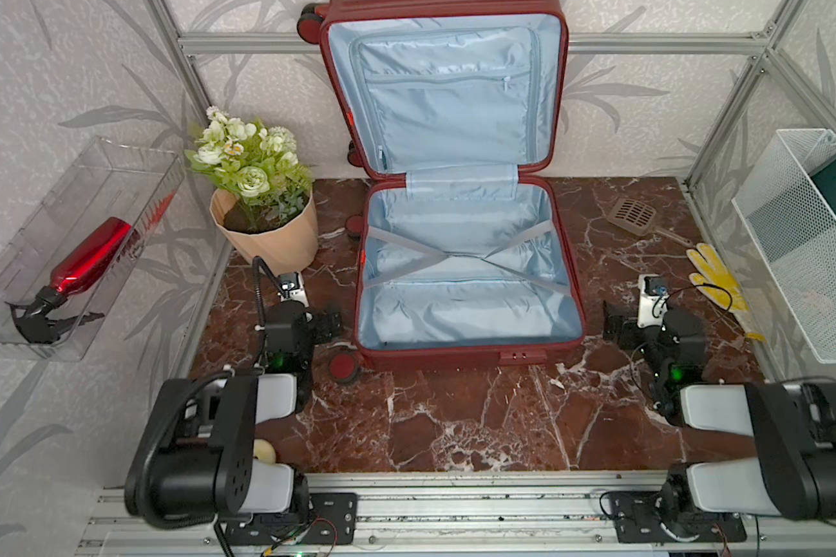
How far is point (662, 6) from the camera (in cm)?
93.3
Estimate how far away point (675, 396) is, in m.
0.68
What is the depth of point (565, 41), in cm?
79.2
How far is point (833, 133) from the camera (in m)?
0.79
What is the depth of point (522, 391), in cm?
88.8
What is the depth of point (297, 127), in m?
1.14
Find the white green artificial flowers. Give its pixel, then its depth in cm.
(281, 185), 96.6 cm
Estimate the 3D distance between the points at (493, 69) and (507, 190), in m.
0.32
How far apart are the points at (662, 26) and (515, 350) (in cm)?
70.9
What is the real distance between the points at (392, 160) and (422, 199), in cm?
11.4
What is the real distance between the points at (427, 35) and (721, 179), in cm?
82.4
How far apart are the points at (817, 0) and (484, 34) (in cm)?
62.1
